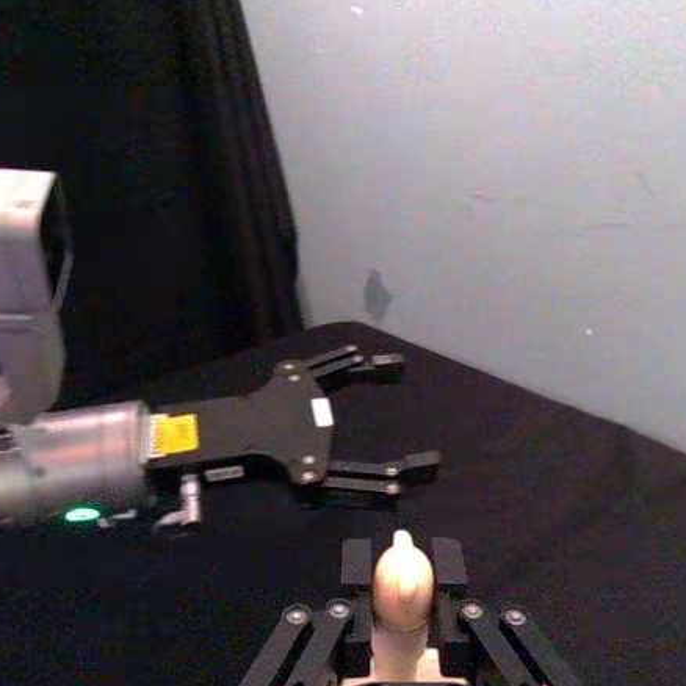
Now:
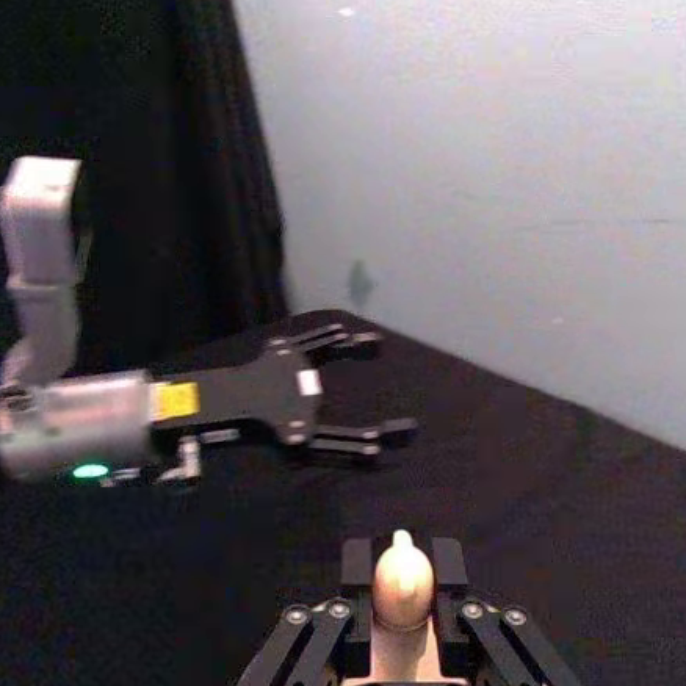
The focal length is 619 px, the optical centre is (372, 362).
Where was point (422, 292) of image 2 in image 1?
[443, 301]
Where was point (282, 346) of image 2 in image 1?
[293, 372]
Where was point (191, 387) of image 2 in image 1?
[192, 420]
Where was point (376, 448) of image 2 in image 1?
[398, 487]
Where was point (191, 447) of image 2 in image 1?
[193, 487]
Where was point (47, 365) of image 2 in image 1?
[29, 401]
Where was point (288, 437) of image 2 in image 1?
[300, 475]
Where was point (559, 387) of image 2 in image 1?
[596, 403]
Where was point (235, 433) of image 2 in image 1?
[241, 470]
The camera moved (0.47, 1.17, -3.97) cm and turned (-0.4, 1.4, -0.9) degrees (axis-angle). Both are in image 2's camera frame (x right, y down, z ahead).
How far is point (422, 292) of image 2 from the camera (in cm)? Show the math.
Same point in image 1: (443, 301)
Lens distortion: small
With the camera's turn undone = (443, 301) rotated by (0.4, -1.4, 0.9) degrees = (429, 298)
Parallax in x = 429 − 422 = 7 px, too small to triangulate
Depth ≈ 72.5 cm
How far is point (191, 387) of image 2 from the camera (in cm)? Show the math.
Same point in image 1: (192, 420)
Lens distortion: small
With the camera's turn undone = (192, 420) rotated by (0.4, -1.4, 0.9) degrees = (175, 413)
Parallax in y = 413 − 387 = 26 px
Pixels from centre = 413 − 362 = 51 px
Depth = (focal length × move down − pixels from centre × move ahead) ÷ parallax = (619 × 1.17 − 51 × (-3.97)) ÷ 26 = (724.23 − (-202.47)) ÷ 26 = 926.7 ÷ 26 = 35.6 cm
